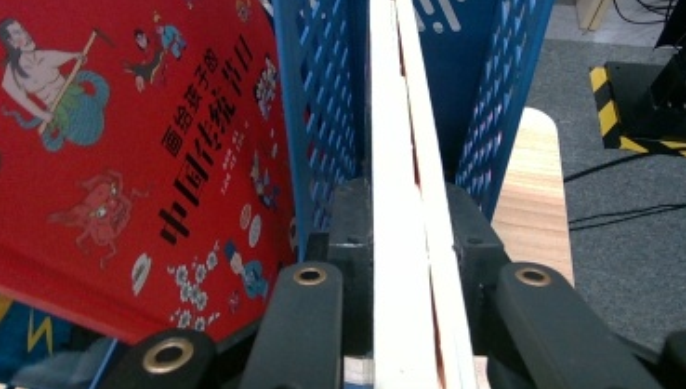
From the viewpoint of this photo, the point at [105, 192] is 0.121 metres away.
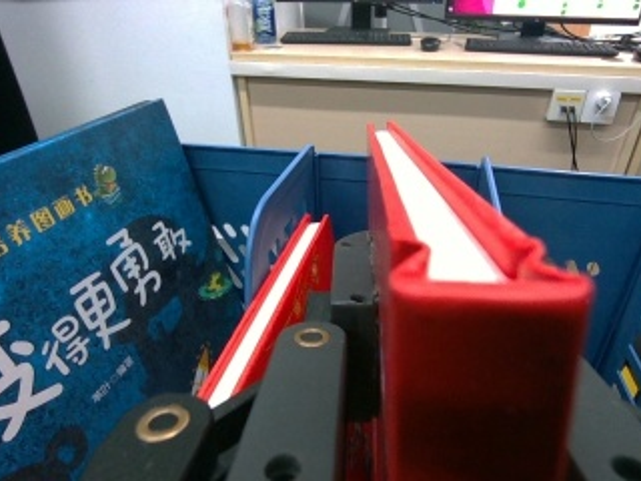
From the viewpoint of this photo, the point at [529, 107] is 1.182 metres away.
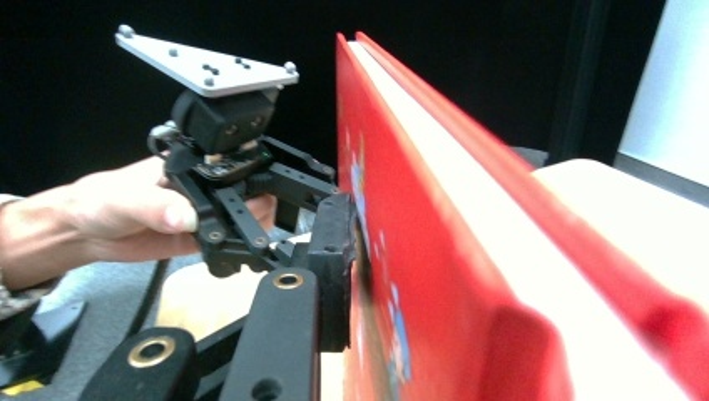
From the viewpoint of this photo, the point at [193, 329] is 0.345 metres away.
